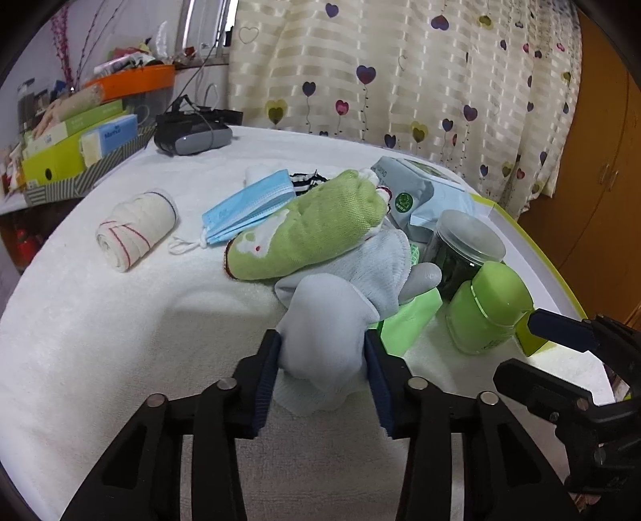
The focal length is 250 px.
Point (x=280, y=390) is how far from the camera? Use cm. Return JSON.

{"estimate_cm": 11.3}

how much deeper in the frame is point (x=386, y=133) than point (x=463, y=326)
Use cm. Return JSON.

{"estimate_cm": 49.8}

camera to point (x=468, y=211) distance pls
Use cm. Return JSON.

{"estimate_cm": 23.2}

